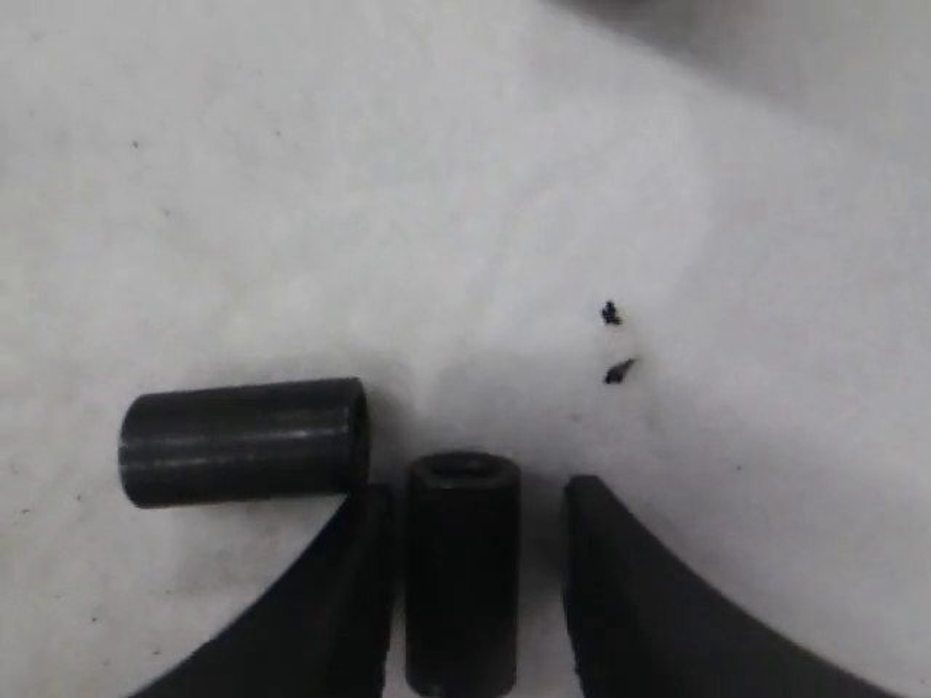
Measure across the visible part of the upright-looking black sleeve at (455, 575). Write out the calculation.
Actual size ≈ 1.7 cm
Edge pixels: (403, 575), (518, 575)
Size in the image = 518 - 403 = 115 px
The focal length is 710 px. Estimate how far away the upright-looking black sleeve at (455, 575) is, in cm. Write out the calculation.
Depth = focal length × actual size / size in the image = 710 × 1.7 / 115 = 10.5 cm
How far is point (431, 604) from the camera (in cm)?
10.6
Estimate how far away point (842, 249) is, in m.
0.116
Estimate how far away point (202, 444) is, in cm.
10.5
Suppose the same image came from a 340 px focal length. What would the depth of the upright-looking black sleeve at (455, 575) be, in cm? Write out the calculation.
Depth = focal length × actual size / size in the image = 340 × 1.7 / 115 = 5.0 cm
